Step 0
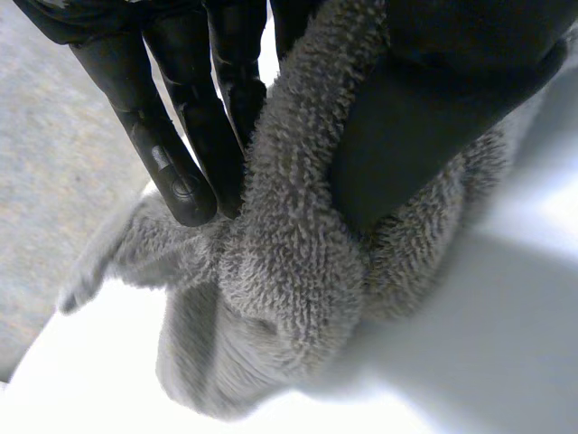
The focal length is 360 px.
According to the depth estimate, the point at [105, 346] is 35.6 cm from the camera.
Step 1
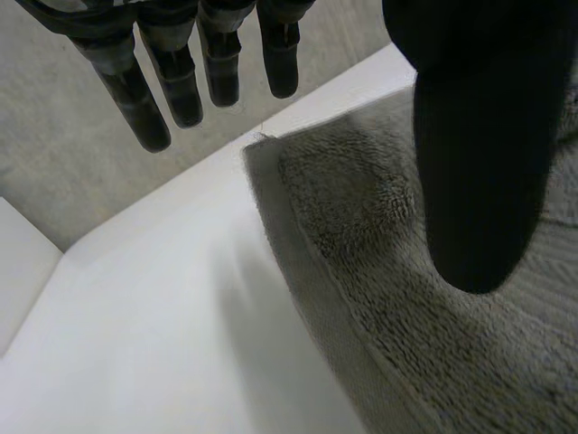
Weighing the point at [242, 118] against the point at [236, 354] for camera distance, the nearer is the point at [236, 354].
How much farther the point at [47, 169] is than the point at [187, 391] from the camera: 33.2 cm.
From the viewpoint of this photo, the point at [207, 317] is 23.1 cm away.
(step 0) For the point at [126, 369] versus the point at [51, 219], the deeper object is the point at [51, 219].
